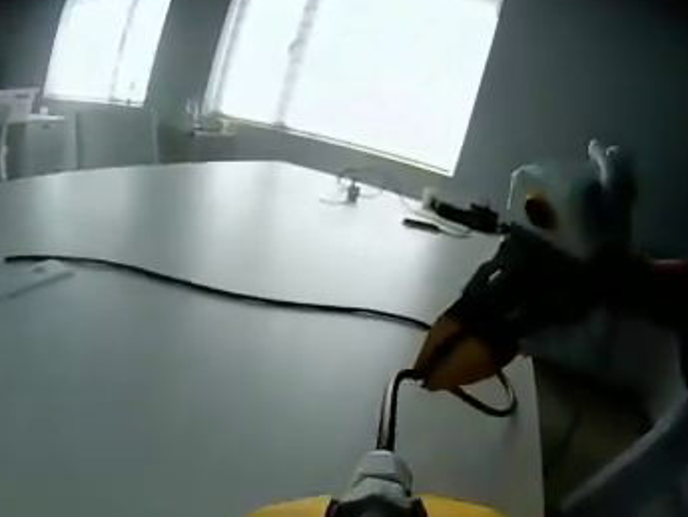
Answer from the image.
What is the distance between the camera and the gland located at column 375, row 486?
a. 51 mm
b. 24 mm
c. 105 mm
c
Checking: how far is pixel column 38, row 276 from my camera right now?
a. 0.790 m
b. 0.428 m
b
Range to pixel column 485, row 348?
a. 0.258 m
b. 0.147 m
a
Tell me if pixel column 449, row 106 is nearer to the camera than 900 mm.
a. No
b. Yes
a
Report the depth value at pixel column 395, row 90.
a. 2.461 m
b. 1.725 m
a
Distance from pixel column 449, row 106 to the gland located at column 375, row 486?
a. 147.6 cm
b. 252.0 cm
b
